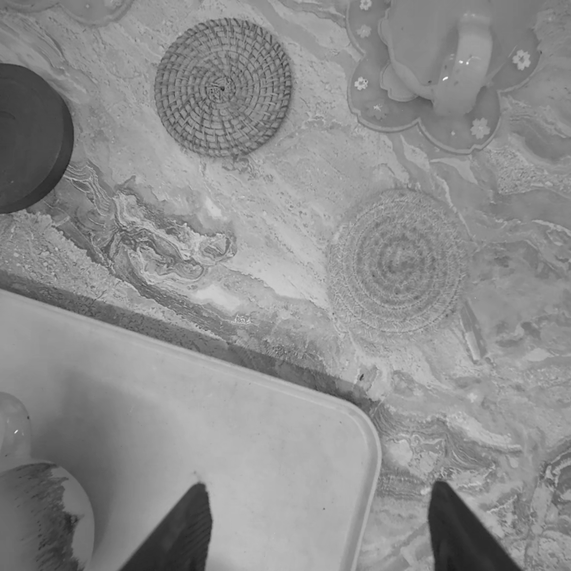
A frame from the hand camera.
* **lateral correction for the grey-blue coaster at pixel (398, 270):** Right.
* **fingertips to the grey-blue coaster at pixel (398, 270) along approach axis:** 0.178 m.
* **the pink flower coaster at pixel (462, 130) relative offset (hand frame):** Right 0.112 m; up 0.080 m; forward 0.236 m.
